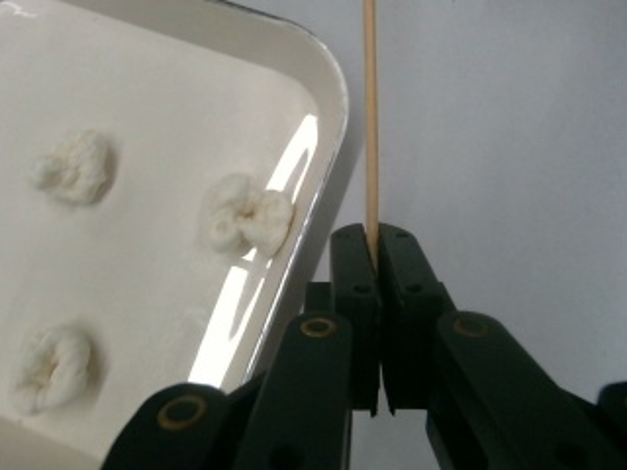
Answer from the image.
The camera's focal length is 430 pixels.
Which one is more distant from the lens: the point at 467,75 or the point at 414,261?
the point at 467,75
What distance is there between the point at 153,57 and the point at 616,292?
about 0.166 m
What's the depth of the point at 153,57 in this frame?
about 0.145 m
How far does the point at 261,232 lie from the point of view of this shot?
about 0.126 m
I'd like the distance from the camera to the point at 616,292.
about 0.126 m
i need the depth for the point at 161,239
about 0.137 m
If you stretched a string from the point at 414,261 straight to the point at 261,232, how long would it be?
about 0.055 m
The point at 161,239 and the point at 467,75: distance?
about 0.113 m
